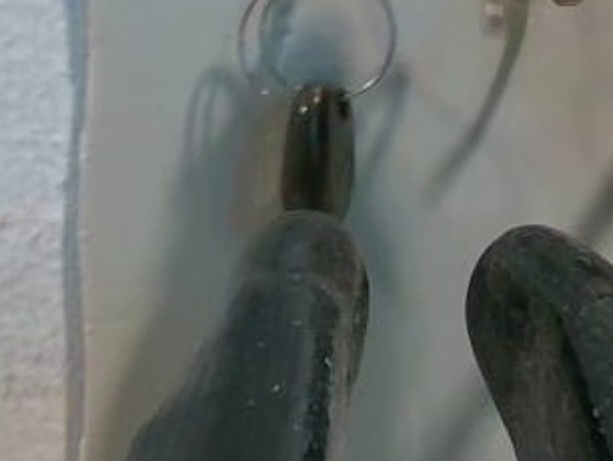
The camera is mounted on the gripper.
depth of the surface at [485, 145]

About 0.200 meters.

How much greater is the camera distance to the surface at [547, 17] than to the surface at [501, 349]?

About 0.103 meters.

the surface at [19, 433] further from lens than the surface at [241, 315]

Yes.

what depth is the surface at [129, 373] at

About 0.189 meters.

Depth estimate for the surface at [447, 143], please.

About 0.196 meters.

